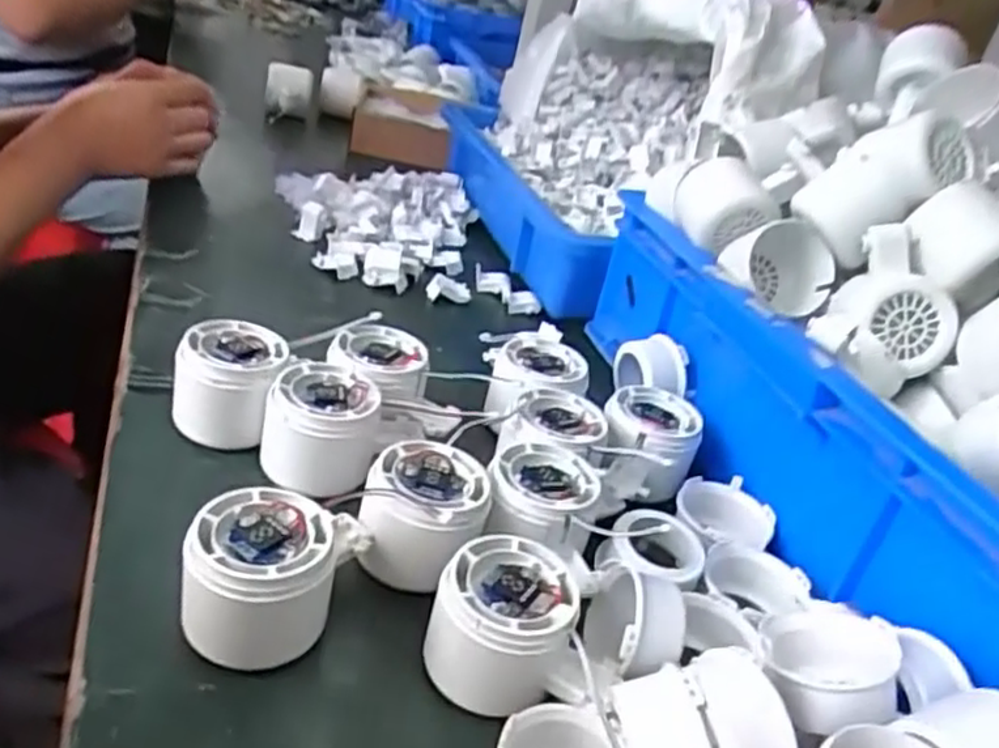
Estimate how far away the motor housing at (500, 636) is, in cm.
34.9
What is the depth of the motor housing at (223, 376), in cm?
46.6
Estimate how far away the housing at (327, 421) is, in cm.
45.0
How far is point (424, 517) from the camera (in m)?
0.376
